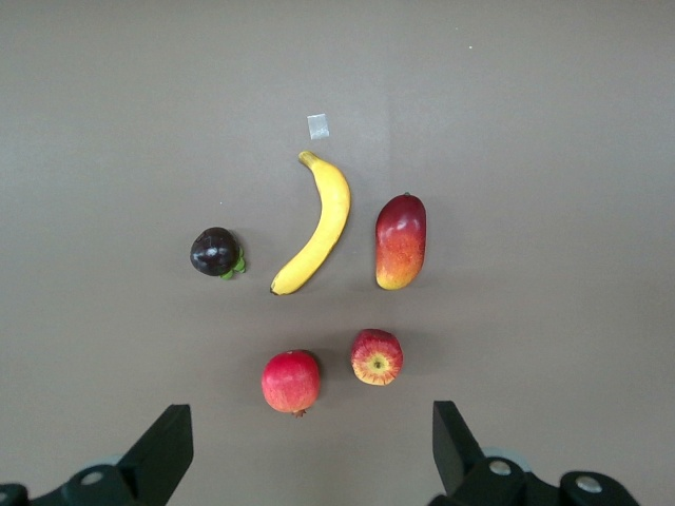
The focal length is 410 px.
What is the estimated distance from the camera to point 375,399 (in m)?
0.582

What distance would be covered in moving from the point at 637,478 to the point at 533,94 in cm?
56.5

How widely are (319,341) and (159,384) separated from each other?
0.789ft

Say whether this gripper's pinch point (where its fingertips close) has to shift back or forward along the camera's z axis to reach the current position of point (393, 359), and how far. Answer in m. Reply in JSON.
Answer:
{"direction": "forward", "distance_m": 0.349}

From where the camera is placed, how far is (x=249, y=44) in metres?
0.515

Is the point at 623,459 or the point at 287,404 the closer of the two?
the point at 287,404

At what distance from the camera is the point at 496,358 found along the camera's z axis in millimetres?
569

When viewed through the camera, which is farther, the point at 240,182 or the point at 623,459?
the point at 623,459

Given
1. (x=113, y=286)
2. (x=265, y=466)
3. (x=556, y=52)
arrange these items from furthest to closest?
(x=265, y=466)
(x=113, y=286)
(x=556, y=52)

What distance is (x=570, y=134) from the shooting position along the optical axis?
522 mm

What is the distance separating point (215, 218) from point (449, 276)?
325 mm

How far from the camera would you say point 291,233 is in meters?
0.550

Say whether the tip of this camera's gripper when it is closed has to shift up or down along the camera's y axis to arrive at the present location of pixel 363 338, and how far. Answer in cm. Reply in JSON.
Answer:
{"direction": "down", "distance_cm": 4.3}

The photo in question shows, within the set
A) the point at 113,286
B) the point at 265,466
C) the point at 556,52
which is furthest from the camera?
the point at 265,466

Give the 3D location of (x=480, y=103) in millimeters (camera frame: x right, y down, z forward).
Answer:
(178, -197, 520)

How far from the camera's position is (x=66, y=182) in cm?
54.5

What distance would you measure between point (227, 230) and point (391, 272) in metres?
0.227

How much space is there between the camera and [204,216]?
0.548 metres

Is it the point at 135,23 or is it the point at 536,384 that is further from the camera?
the point at 536,384

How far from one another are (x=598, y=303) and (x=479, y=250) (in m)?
0.181

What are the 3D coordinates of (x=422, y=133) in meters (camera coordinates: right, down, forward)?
(0.105, -0.161, 0.527)

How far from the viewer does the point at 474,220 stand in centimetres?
54.2

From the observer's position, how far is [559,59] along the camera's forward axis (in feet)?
1.671

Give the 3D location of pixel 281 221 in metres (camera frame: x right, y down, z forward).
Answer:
(-0.080, -0.048, 0.548)

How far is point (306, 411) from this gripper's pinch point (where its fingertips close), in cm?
45.4

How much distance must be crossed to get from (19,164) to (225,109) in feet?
0.948

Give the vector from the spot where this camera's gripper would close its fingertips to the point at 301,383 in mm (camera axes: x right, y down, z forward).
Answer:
(-40, 97, 355)
